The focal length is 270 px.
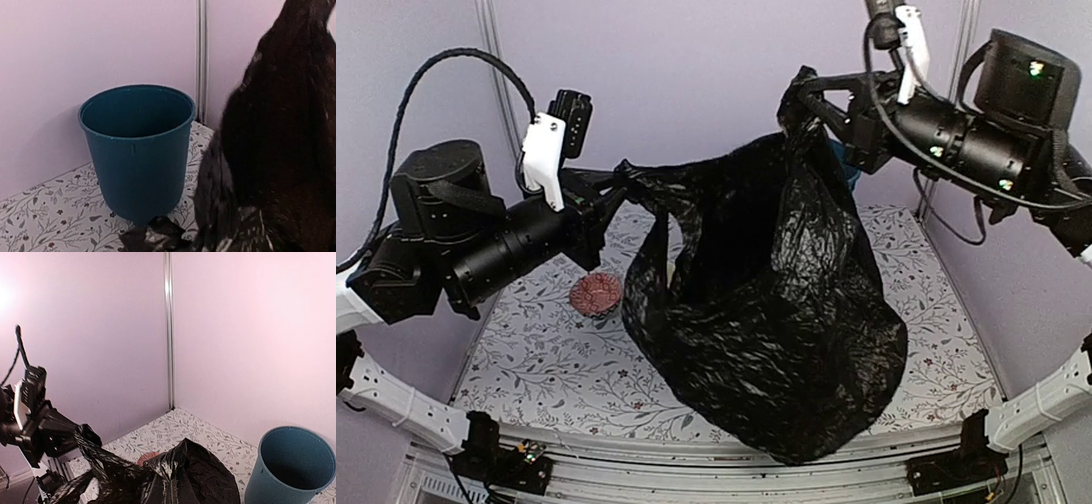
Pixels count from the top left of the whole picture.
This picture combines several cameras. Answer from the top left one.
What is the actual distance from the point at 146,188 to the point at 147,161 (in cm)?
7.6

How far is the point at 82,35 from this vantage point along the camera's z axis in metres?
0.663

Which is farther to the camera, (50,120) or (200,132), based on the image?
(200,132)

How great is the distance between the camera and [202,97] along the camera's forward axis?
105.8 cm

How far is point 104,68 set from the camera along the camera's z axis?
0.747 meters

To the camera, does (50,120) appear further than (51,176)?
No

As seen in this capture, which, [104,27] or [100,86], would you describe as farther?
[100,86]

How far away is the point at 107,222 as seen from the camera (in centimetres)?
63.6

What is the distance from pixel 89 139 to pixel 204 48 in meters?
0.613

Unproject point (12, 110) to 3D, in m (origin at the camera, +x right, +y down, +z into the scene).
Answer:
(-0.388, -0.037, 0.610)

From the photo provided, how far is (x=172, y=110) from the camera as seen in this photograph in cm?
65.4

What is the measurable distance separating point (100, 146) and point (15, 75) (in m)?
0.304

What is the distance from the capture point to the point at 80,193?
72.0cm

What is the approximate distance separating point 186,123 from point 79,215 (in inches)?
14.62

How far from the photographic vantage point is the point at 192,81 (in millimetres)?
1024

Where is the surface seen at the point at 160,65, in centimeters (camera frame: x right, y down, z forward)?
(-2.2, -19.7, 88.3)

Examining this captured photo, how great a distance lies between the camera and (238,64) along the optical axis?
2.891 ft

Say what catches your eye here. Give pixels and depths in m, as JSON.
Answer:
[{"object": "trash bin", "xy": [137, 145], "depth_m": 0.475}]
